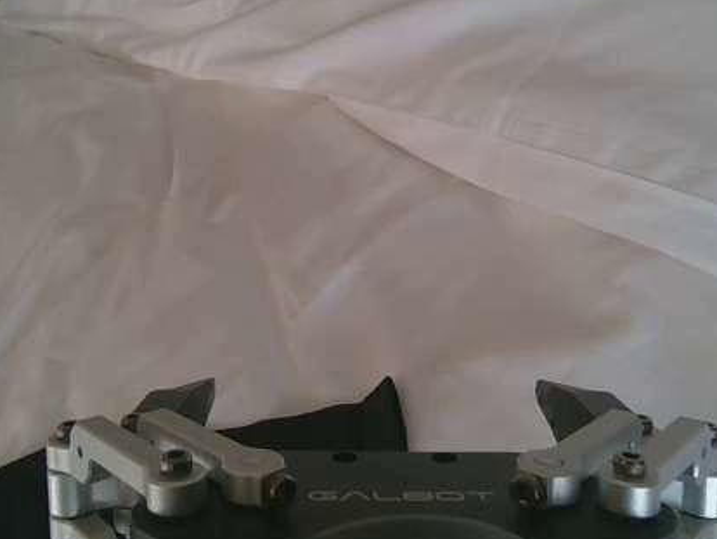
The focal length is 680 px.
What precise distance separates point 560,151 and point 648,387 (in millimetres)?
115

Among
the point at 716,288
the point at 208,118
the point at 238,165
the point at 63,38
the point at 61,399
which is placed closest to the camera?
the point at 716,288

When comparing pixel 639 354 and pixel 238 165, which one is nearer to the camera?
pixel 639 354

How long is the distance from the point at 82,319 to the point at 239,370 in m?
0.143

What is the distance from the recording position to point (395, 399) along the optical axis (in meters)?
0.300

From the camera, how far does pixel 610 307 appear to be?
0.283m

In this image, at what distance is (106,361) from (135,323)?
1.05 inches

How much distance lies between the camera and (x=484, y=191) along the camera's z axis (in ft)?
1.236

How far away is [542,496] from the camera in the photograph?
124mm

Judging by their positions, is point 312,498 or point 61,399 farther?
point 61,399

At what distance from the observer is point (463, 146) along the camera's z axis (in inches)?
14.53

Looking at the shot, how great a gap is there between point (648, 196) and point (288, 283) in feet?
0.617

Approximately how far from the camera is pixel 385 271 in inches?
14.12

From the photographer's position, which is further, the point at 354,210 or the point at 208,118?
the point at 208,118

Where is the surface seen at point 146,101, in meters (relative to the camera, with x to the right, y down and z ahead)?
(-0.222, -0.176, 0.699)

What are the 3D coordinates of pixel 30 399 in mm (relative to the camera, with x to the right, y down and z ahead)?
(-195, 77, 403)

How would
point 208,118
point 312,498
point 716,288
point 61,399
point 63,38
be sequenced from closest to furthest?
point 312,498 → point 716,288 → point 61,399 → point 208,118 → point 63,38

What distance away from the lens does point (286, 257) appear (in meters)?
0.390

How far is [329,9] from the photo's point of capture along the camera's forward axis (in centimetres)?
48.3

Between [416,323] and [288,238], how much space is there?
11.1cm

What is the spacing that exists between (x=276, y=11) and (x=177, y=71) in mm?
201

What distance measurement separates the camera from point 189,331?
37.4 centimetres

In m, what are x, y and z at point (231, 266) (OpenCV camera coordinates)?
(-0.074, -0.002, 0.397)
